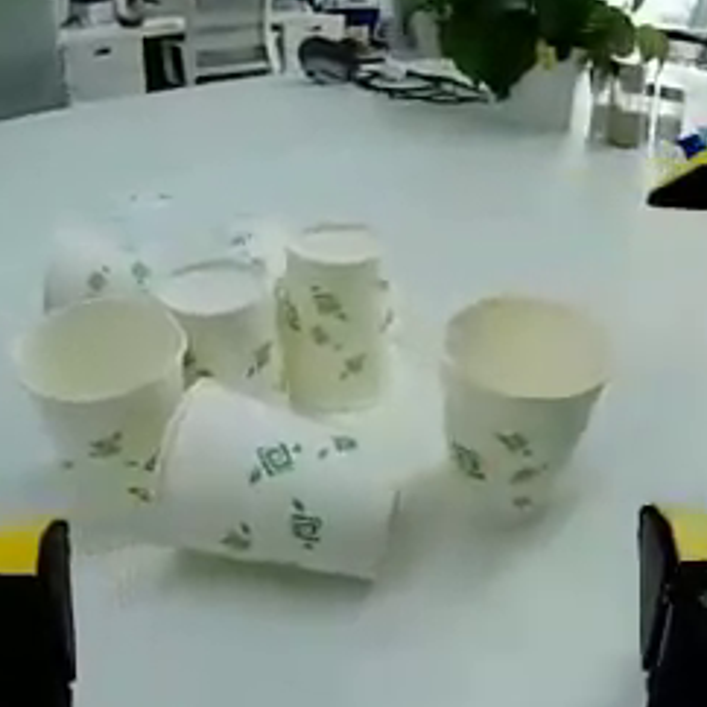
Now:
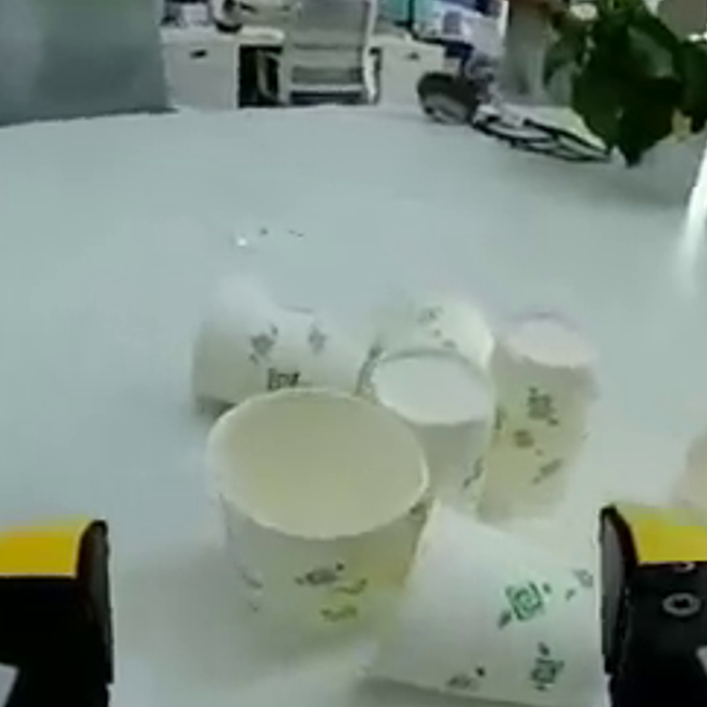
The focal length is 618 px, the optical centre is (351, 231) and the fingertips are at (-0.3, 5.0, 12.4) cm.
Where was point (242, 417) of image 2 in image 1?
[44, 324]
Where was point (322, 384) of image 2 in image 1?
[114, 293]
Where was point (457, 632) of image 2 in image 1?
[219, 492]
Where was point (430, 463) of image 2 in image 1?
[193, 343]
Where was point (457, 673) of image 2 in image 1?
[228, 532]
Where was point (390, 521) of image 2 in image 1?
[143, 387]
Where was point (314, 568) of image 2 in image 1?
[98, 437]
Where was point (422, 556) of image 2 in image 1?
[180, 422]
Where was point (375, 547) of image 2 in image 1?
[145, 418]
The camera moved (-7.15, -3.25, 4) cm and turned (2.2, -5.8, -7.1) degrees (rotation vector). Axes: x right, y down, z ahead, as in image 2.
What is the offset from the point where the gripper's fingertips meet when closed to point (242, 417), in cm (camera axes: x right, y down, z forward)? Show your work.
In image 1: (44, 324)
Lens distortion: too large to triangulate
Depth by eye: about 21.4 cm
Right of the camera: about -3.9 cm
Down from the camera: about 6.7 cm
From the fingertips = (right, down, depth) - fingertips = (-3.9, 6.7, 21.4) - (-0.3, 5.0, 12.4) = (-3.6, 1.7, 9.0) cm
If I closed now, would that point be between the fingertips? no
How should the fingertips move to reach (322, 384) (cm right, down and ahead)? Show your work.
In image 1: (114, 293)
Lens distortion: too large to triangulate
Depth by eye: about 30.6 cm
Right of the camera = (x - centre x) * depth / focal length = (322 - 351) * 30.6 / 618 = -1.4 cm
Down from the camera = (y - centre y) * depth / focal length = (384 - 231) * 30.6 / 618 = 7.6 cm
From the fingertips = (right, down, depth) - fingertips = (-1.4, 7.6, 30.6) - (-0.3, 5.0, 12.4) = (-1.1, 2.6, 18.2) cm
If I closed now, would that point be between the fingertips? no
